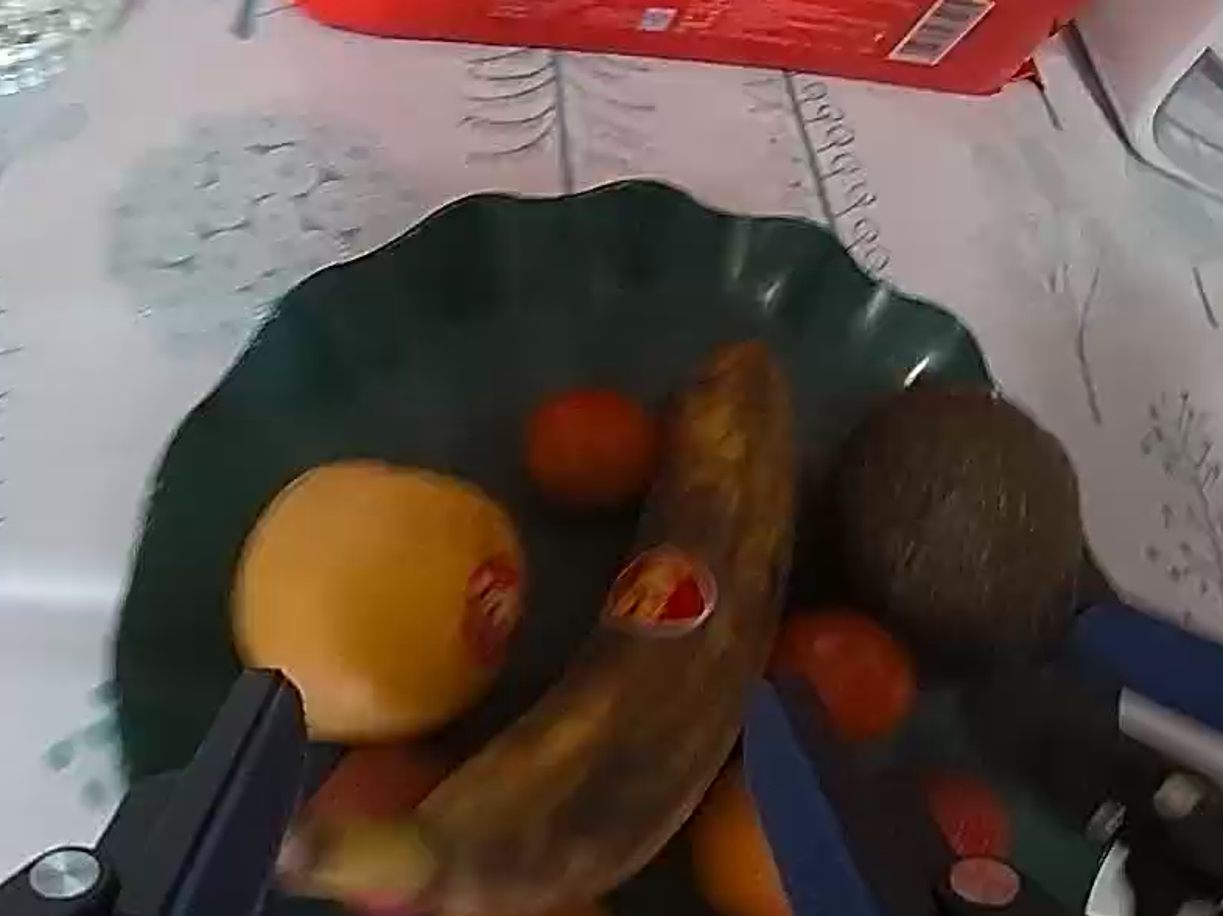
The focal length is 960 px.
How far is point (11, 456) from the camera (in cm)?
20.9
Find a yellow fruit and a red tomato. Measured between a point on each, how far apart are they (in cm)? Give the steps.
Yellow fruit: at (383, 579), depth ≈ 16.2 cm
Red tomato: at (850, 663), depth ≈ 18.7 cm
Gap in the image plane ≈ 9.5 cm
Depth gap = 18.7 − 16.2 = 2.5 cm
Total distance = √(gap in the image plane² + depth gap²) = √(9.5² + 2.5²) = 9.8 cm
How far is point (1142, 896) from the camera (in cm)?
10.3
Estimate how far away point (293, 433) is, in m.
0.206
